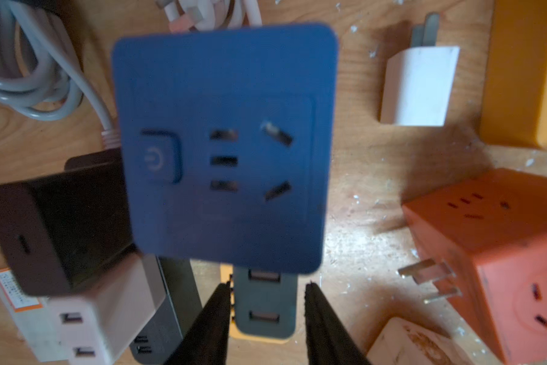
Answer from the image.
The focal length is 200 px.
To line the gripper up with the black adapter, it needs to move 8.4 cm to the left.
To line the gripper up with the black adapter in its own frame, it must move 3.3 cm up.
